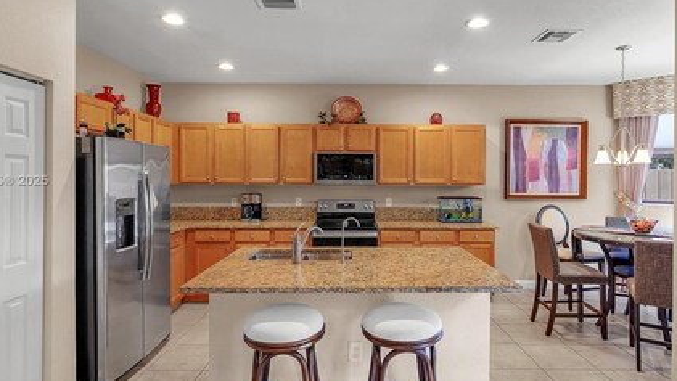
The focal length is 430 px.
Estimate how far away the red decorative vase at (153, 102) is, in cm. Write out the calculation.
Edge pixels: (153, 83), (153, 117)
Real size ≈ 37.9 cm
Size in the image = 117 - 83 = 34 px
Depth = focal length * real size / size in the image = 430 * 37.9 / 34 = 479.3 cm
